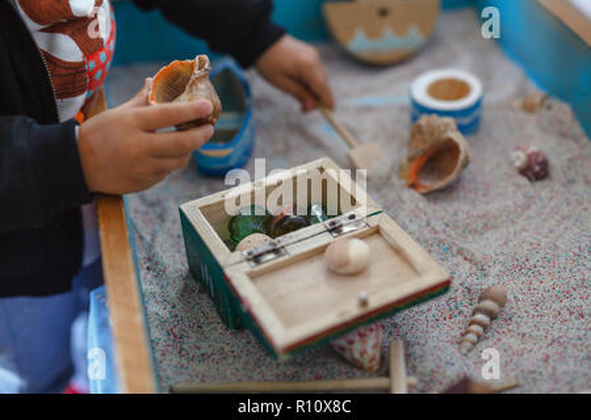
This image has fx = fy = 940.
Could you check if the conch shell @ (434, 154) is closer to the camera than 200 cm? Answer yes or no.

yes

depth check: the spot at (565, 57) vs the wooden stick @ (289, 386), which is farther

spot at (565, 57)

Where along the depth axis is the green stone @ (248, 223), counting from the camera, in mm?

777

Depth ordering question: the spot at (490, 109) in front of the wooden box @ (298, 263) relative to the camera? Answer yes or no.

no

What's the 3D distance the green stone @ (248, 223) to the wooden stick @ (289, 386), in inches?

5.7

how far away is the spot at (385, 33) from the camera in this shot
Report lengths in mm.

1184

